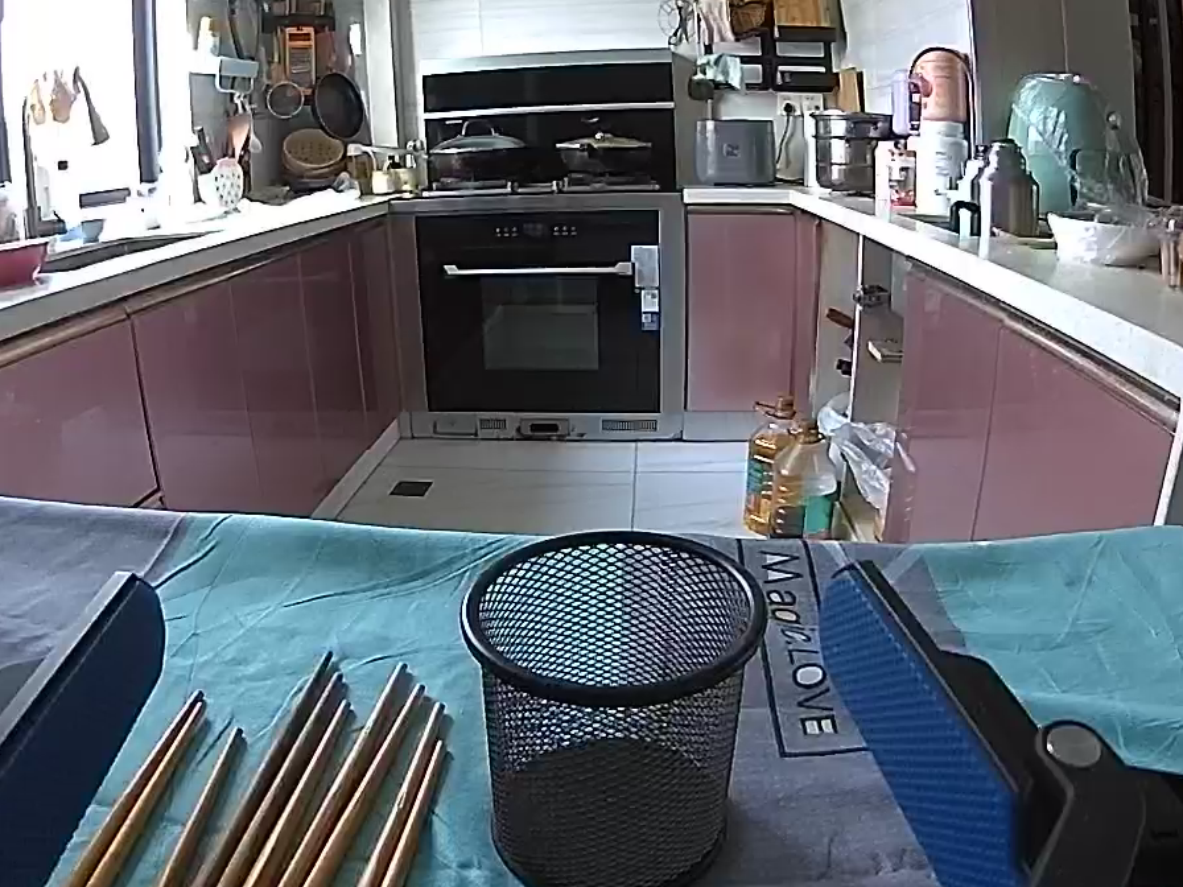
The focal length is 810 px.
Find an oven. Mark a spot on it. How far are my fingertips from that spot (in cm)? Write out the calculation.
Where the fingertips would meet: at (494, 577), depth ≈ 12.9 cm
Oven: at (551, 318), depth ≈ 237.7 cm
Forward = object depth − fingertip depth = 237.7 − 12.9 = 224.8 cm
Right of the fingertips ≈ 18.4 cm
Down from the fingertips ≈ -13.9 cm
Distance = √(forward² + right² + down²) = √(224.8² + 18.4² + (-13.9)²) = 226.0 cm
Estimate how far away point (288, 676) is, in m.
0.32
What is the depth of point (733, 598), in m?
0.22
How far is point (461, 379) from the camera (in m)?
2.48
